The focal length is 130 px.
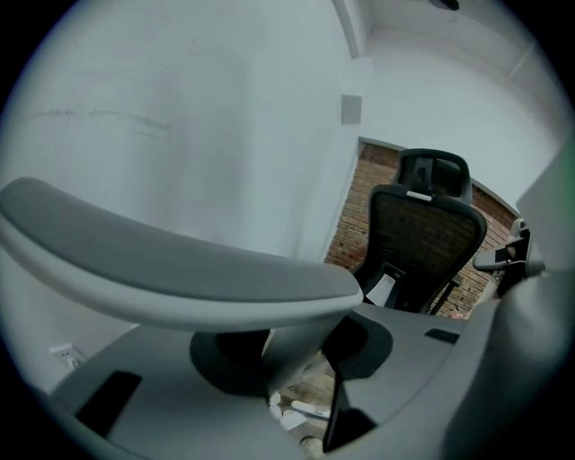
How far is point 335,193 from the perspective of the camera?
996mm

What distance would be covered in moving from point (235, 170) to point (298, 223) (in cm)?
59.8

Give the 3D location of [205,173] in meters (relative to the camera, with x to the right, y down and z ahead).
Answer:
(-0.197, -0.129, 0.278)

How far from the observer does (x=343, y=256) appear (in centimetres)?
123.1

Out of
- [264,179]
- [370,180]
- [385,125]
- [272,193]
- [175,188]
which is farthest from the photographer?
[370,180]

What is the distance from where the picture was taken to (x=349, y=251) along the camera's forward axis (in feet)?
3.943

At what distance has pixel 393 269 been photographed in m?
0.483

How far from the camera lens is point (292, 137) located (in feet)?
1.634

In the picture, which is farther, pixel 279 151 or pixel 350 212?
pixel 350 212

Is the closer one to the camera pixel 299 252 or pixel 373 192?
pixel 373 192

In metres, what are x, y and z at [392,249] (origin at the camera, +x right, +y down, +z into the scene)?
(0.499, 0.102, 0.561)

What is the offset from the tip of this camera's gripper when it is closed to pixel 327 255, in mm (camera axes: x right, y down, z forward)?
(376, 221, 1202)

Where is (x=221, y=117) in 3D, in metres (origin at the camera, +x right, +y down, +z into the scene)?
(-0.157, -0.259, 0.244)

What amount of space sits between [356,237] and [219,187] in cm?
116.3

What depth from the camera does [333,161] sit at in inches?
37.87

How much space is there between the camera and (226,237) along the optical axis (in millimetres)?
412

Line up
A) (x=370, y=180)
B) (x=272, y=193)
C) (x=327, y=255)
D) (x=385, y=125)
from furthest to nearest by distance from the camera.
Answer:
1. (x=327, y=255)
2. (x=370, y=180)
3. (x=385, y=125)
4. (x=272, y=193)

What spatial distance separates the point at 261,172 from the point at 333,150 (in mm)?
791

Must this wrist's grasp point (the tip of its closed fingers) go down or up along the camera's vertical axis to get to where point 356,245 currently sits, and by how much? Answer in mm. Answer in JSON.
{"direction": "down", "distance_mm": 107}

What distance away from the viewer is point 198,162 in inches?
9.87

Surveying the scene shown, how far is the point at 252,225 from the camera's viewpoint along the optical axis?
0.505 metres

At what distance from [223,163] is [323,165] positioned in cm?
77.7

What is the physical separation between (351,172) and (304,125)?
686 millimetres

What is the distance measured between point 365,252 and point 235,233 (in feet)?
3.695

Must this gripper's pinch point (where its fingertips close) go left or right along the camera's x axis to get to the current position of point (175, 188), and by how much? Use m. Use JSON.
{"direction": "left", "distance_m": 0.246}

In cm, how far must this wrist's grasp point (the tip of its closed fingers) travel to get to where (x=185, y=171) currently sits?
31.4

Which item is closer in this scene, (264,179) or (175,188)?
(175,188)
